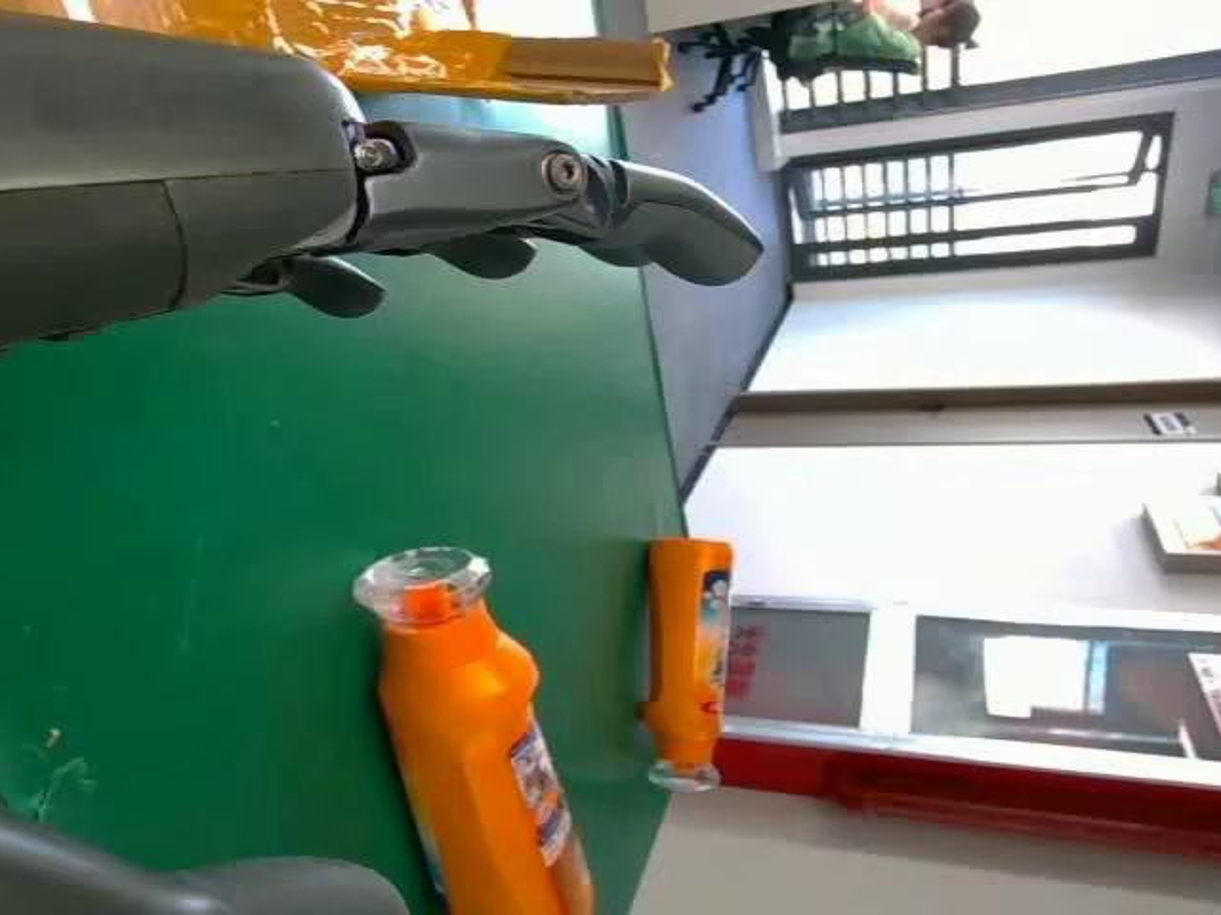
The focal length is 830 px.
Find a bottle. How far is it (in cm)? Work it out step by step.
Position in the image: (689, 563)
Endpoints: (651, 663), (723, 665)
Apparent size = √((723 - 651)² + (665 - 663)²) = 72 px
Real size ≈ 5.8 cm
Distance = focal length × real size / apparent size = 830 × 5.8 / 72 = 66.9 cm
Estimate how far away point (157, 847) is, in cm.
30.2
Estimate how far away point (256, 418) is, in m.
0.35
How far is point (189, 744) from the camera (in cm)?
31.5
